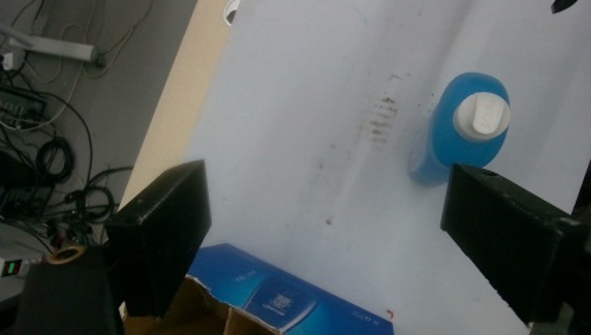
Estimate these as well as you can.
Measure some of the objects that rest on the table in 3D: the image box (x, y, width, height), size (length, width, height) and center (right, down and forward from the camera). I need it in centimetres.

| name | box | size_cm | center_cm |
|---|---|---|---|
| blue plastic bottle | [410, 73, 100, 113] | [8.0, 5.2, 19.4] | [14.7, -2.7, 29.3] |

